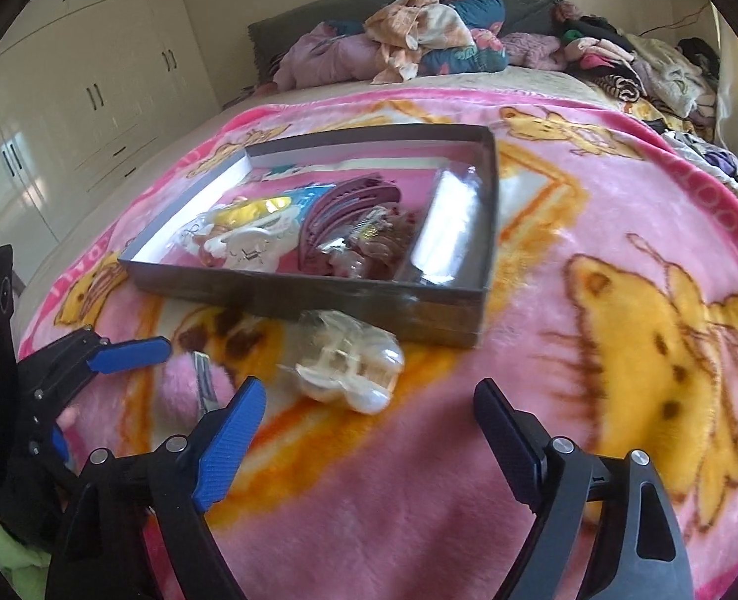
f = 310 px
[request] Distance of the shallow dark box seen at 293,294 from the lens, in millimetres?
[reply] 146 mm
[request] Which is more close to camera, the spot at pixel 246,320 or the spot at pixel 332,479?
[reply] The spot at pixel 332,479
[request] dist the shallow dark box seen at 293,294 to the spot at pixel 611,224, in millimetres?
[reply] 229 mm
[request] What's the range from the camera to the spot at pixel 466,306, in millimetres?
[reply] 116 mm
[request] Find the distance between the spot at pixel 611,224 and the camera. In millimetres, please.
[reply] 171 mm
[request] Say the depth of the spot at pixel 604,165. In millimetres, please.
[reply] 238 mm
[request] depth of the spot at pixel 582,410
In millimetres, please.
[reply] 96 mm
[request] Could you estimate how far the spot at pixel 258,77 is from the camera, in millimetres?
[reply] 1774 mm
